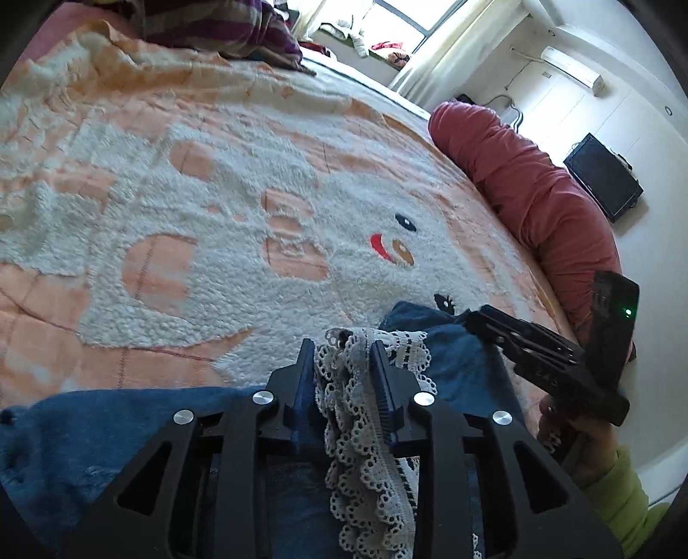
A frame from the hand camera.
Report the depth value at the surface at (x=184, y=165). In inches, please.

The camera is 7.1 in from the surface at (x=184, y=165).

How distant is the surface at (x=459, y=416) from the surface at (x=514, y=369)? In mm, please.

Roughly 122 mm.

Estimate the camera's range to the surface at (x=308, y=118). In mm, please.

Looks like 359 mm.

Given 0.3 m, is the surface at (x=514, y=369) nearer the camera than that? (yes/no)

yes

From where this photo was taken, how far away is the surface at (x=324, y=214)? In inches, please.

9.3 in.

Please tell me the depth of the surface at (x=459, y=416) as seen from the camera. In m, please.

The depth is 0.069 m.

